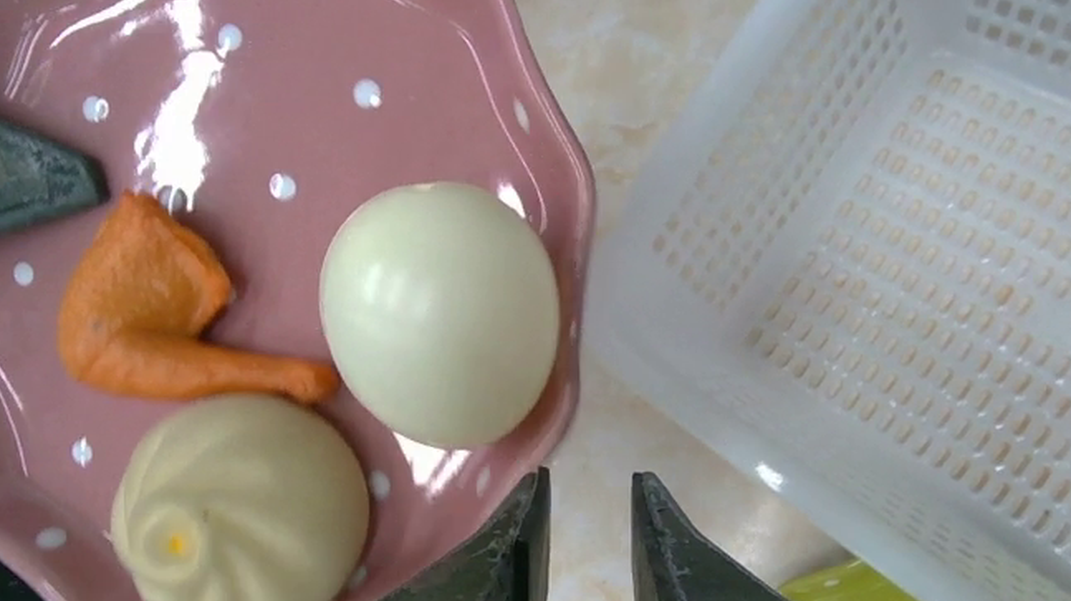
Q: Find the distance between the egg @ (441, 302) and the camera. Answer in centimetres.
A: The range from the camera to the egg @ (441, 302) is 13.9 centimetres.
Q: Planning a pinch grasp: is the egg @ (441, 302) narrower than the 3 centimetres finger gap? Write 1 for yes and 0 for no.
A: 0
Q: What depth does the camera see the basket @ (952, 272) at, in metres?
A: Looking through the camera, the basket @ (952, 272) is about 0.340 metres away.
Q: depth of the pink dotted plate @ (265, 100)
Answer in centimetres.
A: The pink dotted plate @ (265, 100) sits 17.9 centimetres from the camera.
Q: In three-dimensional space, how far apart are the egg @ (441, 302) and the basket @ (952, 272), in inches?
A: The basket @ (952, 272) lies at a distance from the egg @ (441, 302) of about 11.2 inches.
